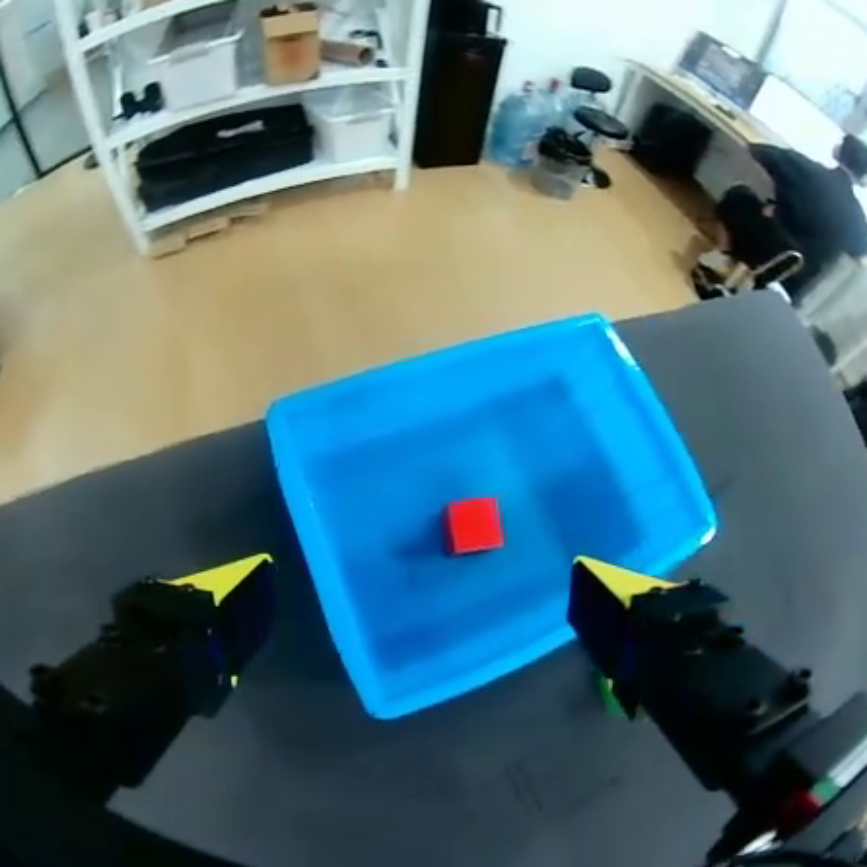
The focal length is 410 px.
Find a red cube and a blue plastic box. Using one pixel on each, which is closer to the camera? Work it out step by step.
Red cube: pixel (475, 527), depth: about 22.5 cm
Blue plastic box: pixel (302, 523), depth: about 17.9 cm
Depths: 17.9 < 22.5
Closer: blue plastic box
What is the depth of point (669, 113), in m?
1.624
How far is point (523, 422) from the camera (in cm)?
29.1
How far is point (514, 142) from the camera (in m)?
1.586
